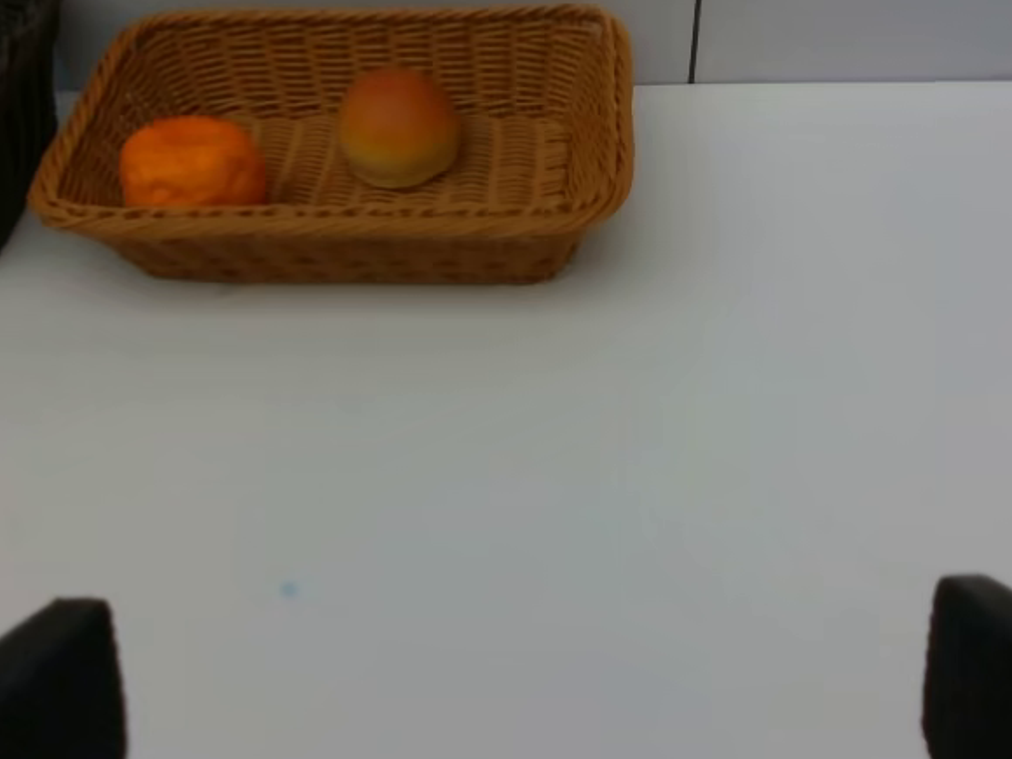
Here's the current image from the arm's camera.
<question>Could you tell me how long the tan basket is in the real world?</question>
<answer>Around 0.288m</answer>
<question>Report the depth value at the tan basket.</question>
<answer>Around 0.617m</answer>
